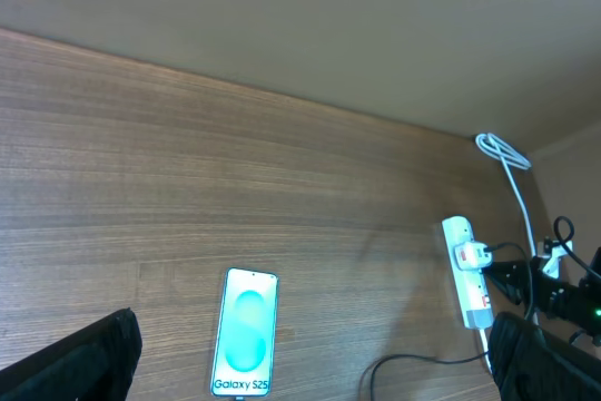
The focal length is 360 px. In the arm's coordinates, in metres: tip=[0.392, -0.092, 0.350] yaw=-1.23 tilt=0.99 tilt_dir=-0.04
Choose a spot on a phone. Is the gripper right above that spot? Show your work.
Phone: at (242, 378)
Going straight down, the gripper lands at: (151, 357)
Gap right in the image ~ 0.101 m
Gap up in the image ~ -0.020 m
Image right, in the arm's axes = (cos(yaw), sin(yaw)) = (cos(-1.23), sin(-1.23)) = (0.334, -0.942)
Image up, in the arm's axes = (-sin(yaw), cos(yaw)) = (0.942, 0.334)
Move = gap right * image right + gap up * image up = 0.101 * (0.334, -0.942) + (-0.020) * (0.942, 0.334) = (0.015, -0.102) m
Target = tip + move = (0.392, -0.092) + (0.015, -0.102) = (0.407, -0.194) m
Distance to move = sqrt(0.015**2 + (-0.102)**2) = 0.103 m
Lined up (within 0.02 m)? 0.103 >= 0.02, so no
